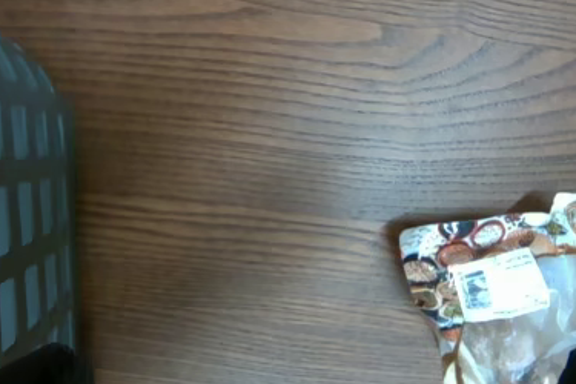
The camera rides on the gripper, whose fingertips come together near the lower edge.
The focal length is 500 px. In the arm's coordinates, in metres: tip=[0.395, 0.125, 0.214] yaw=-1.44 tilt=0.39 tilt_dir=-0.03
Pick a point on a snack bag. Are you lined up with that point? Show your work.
Snack bag: at (516, 275)
Going straight down, the gripper lands at: (299, 221)
Error right in the image ≈ 0.125 m
Error up in the image ≈ -0.026 m
Image right, in the arm's axes = (cos(yaw), sin(yaw)) = (cos(-1.44), sin(-1.44)) = (0.130, -0.991)
Image up, in the arm's axes = (-sin(yaw), cos(yaw)) = (0.991, 0.130)
Move = error right × image right + error up × image up = 0.125 × (0.130, -0.991) + (-0.026) × (0.991, 0.130) = (-0.010, -0.127) m
New position = tip + move = (0.395, 0.125) + (-0.010, -0.127) = (0.385, -0.002) m
Distance to move = √((-0.010)² + (-0.127)²) = 0.127 m
Lined up (within 0.02 m)? 0.127 ≥ 0.02, so no
